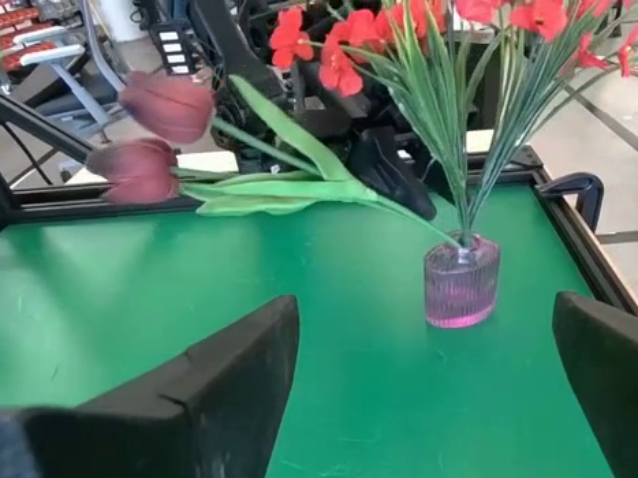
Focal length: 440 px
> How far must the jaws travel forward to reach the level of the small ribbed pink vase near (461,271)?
About 24.5 centimeters
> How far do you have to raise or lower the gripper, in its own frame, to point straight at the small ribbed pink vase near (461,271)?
9.3 centimeters down
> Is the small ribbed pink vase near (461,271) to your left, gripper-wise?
No
